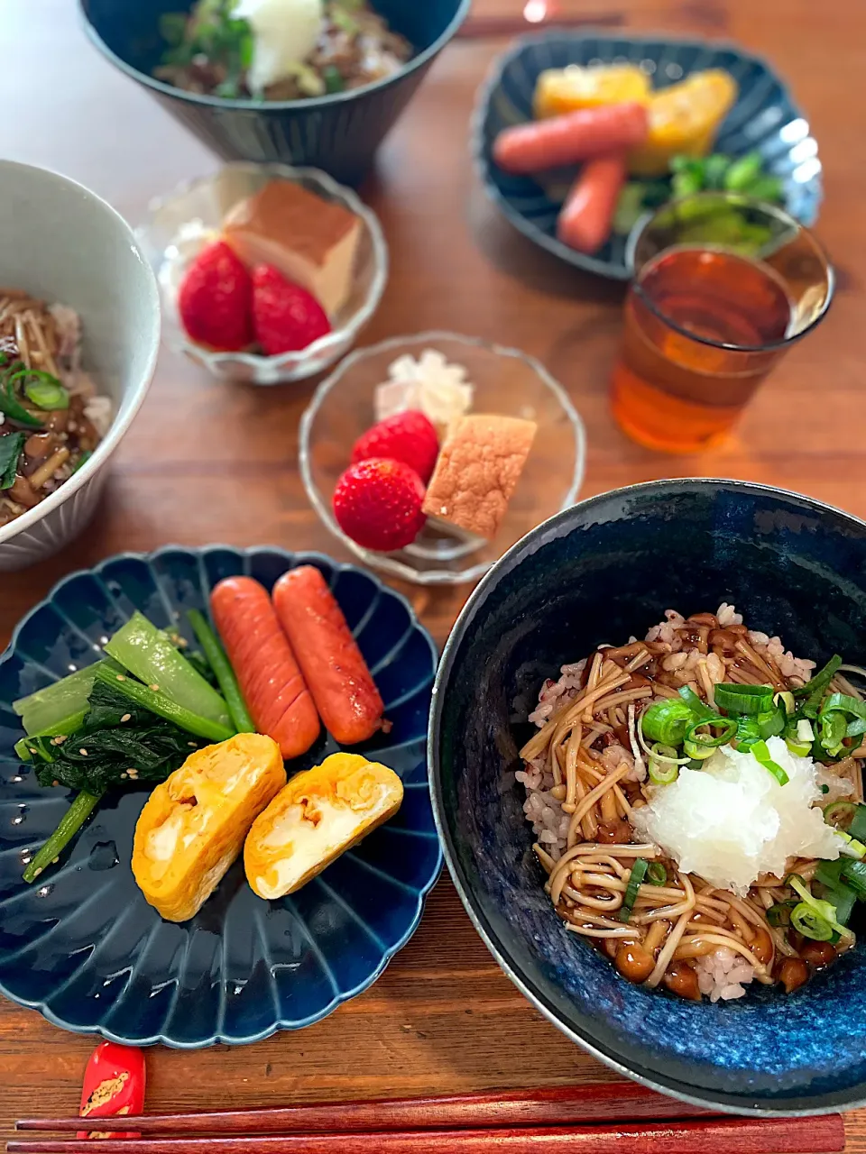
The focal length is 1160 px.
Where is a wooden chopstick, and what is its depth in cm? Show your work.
Location: (416, 1112)
Opposite edges: (23, 1129), (710, 1112)
Size in the image = sqrt((710 - 23)^2 + (1129 - 1112)^2) = 687 px
Real size: about 17.9 cm
Distance from the camera = focal length * real size / size in the image = 1160 * 17.9 / 687 = 30.2 cm
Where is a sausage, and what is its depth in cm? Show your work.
Location: (263, 664)
Opposite edges: (229, 577), (303, 753)
Size in the image = sqrt((303 - 229)^2 + (753 - 577)^2) = 191 px
Real size: about 5.7 cm
Distance from the camera = focal length * real size / size in the image = 1160 * 5.7 / 191 = 34.6 cm
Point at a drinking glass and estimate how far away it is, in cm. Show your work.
Location: (712, 314)
Opposite edges: (644, 444), (767, 203)
Size in the image = sqrt((767 - 644)^2 + (444 - 203)^2) = 271 px
Real size: about 9.1 cm
Distance from the camera = focal length * real size / size in the image = 1160 * 9.1 / 271 = 39.0 cm
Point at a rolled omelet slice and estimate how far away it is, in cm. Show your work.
Location: (202, 820)
Opposite edges: (149, 902), (260, 736)
Size in the image = sqrt((260 - 149)^2 + (902 - 736)^2) = 200 px
Real size: about 5.3 cm
Distance from the camera = focal length * real size / size in the image = 1160 * 5.3 / 200 = 30.7 cm
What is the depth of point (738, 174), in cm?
43.0
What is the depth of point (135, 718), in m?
0.33
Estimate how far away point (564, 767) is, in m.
0.32
